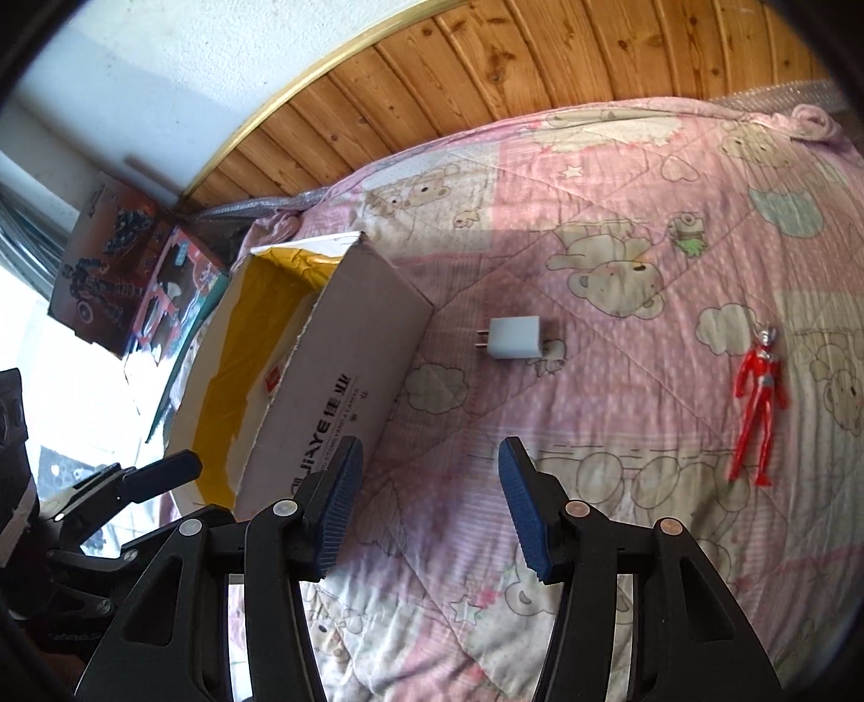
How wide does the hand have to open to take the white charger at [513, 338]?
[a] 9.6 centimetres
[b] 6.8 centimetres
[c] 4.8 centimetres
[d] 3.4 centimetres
[d]
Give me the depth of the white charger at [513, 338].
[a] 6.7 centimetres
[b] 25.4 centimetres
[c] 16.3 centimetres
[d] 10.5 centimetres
[b]
